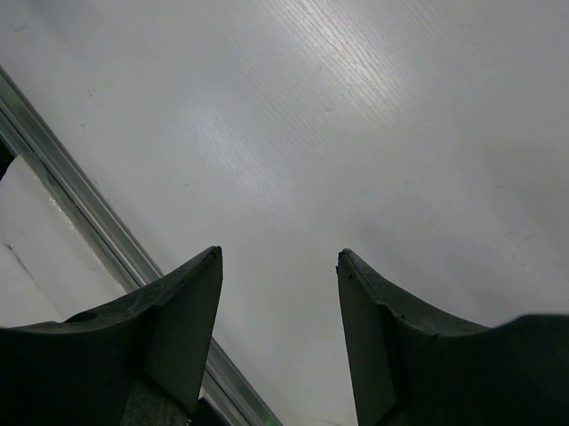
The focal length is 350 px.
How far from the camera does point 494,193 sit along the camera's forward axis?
0.909 feet

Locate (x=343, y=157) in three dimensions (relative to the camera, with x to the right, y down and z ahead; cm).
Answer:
(4.6, -4.8, 31.4)

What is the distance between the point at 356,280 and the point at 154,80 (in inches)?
13.73

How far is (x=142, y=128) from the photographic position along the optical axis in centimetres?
38.7

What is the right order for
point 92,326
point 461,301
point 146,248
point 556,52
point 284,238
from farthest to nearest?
point 146,248, point 284,238, point 461,301, point 556,52, point 92,326

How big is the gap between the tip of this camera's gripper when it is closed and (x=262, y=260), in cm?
22.3

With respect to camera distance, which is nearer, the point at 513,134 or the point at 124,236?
the point at 513,134

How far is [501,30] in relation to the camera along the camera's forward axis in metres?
0.252

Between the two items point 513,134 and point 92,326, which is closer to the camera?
point 92,326

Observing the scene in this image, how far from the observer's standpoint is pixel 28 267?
0.513 meters

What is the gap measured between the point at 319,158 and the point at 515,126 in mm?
157

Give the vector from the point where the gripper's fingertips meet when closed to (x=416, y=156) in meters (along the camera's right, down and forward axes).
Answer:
(0.110, -0.064, 0.143)

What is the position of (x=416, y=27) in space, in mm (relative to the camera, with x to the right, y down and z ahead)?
(97, -144, 271)

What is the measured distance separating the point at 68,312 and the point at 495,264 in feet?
1.801

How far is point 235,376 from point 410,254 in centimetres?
26.2

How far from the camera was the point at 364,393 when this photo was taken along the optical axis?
93 mm

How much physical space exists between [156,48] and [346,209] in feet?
0.842

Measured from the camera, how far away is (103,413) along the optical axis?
0.209 ft

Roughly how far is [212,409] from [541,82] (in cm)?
48.7

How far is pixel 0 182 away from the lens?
0.488 metres

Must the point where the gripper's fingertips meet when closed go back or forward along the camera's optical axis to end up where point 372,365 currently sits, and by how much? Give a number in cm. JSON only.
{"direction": "back", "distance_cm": 6.5}

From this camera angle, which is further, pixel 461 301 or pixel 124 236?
pixel 124 236

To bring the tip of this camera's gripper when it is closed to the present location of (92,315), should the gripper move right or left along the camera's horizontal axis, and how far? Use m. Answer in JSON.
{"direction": "left", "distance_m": 0.039}

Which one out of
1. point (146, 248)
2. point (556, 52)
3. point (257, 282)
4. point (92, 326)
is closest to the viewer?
point (92, 326)

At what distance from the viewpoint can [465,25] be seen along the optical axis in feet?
0.851

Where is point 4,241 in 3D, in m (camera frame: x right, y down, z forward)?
(-0.438, 0.048, 0.524)

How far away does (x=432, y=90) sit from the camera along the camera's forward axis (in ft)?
0.908
